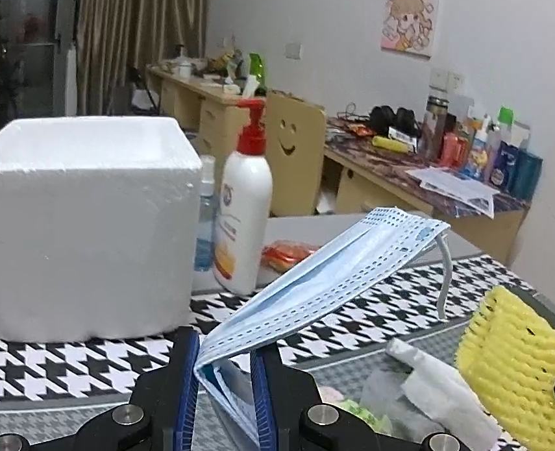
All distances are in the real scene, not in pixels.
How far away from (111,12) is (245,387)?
3799 millimetres

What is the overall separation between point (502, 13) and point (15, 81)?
380.1 centimetres

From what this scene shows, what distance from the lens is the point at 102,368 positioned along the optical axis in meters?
0.29

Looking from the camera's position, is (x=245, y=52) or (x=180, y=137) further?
(x=245, y=52)

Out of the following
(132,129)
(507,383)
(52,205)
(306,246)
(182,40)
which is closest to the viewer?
(507,383)

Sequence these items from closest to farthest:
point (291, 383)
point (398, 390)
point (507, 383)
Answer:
point (291, 383), point (507, 383), point (398, 390)

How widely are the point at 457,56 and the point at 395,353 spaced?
139.2cm

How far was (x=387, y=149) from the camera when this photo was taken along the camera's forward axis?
1.28 m

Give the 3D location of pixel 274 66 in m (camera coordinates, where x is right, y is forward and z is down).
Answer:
(0.004, 2.485, -1.042)

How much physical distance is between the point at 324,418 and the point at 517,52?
1453mm

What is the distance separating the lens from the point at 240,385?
0.11 m

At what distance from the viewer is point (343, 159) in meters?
1.10

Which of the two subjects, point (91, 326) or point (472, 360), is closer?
point (472, 360)

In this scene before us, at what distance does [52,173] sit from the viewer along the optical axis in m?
0.23

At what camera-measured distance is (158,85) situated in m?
3.08

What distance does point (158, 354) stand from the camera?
31.8cm

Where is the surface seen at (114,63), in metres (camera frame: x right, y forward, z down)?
(-1.444, 3.216, -1.501)

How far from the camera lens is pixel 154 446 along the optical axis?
6.9cm

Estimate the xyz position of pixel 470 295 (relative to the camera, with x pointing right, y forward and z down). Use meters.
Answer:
(0.272, 0.506, 0.094)

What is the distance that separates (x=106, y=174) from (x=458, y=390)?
30.3 cm

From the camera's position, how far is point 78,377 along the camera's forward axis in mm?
271

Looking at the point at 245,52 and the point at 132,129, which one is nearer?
the point at 132,129

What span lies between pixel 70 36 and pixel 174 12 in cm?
101.2
